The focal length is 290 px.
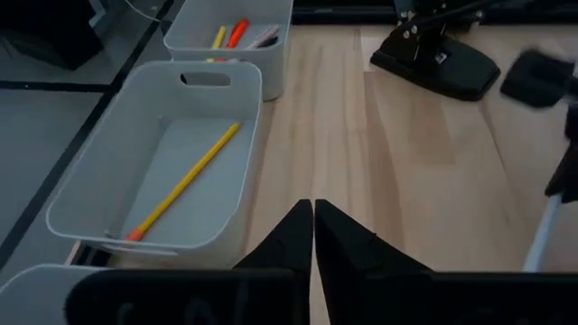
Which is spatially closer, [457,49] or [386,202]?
[386,202]

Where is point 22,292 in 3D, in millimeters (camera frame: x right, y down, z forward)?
(-174, 82, 188)

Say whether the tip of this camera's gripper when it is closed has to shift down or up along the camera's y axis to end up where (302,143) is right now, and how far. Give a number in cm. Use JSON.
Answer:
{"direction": "up", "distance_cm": 4.3}

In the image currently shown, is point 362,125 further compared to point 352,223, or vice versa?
point 362,125

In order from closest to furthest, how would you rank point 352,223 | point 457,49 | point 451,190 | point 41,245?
point 352,223, point 451,190, point 457,49, point 41,245

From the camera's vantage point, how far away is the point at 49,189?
1325mm

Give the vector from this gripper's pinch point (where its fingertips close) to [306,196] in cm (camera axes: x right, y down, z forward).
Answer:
(0.6, 1.3, 19.0)

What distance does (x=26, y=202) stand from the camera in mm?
1291

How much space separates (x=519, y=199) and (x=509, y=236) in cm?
4.5

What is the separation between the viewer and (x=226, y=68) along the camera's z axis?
30.5 cm

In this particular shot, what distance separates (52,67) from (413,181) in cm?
233.7

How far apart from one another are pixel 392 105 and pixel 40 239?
1472 millimetres

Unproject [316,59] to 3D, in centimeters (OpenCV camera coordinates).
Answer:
(3.8, -15.5, 42.6)

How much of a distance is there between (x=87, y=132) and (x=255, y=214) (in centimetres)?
160.9

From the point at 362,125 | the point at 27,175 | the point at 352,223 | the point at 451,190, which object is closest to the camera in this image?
the point at 352,223

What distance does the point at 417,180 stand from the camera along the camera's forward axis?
30.3 centimetres

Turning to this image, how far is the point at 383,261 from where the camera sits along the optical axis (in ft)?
0.203

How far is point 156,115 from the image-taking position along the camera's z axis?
337 mm

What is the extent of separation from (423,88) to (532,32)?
0.713 ft

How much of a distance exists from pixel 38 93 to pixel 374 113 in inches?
83.31

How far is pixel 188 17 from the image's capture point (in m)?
0.383

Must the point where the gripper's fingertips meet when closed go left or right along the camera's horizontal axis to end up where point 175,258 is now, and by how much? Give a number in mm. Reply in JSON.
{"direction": "left", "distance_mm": 97}

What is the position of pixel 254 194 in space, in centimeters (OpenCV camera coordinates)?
(-3.8, 3.0, 30.3)

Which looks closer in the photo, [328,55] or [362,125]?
[362,125]

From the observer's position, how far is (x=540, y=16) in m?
0.434

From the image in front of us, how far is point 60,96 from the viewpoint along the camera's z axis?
1.681 meters

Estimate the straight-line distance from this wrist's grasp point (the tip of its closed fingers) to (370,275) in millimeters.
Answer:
53
